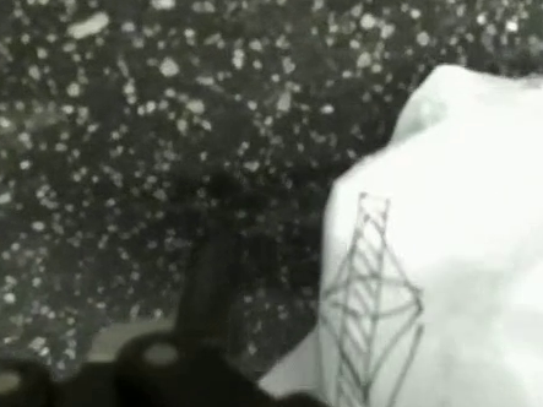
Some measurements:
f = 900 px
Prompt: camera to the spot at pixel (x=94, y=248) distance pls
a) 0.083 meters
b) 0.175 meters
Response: b)

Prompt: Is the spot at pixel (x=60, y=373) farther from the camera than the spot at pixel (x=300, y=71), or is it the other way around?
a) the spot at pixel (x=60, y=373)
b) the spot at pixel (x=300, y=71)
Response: a)

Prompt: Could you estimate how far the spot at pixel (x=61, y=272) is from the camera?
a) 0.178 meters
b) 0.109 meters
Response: a)

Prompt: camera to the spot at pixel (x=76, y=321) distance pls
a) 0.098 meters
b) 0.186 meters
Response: b)

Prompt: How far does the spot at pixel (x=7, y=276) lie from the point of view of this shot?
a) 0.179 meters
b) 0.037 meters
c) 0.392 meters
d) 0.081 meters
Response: a)

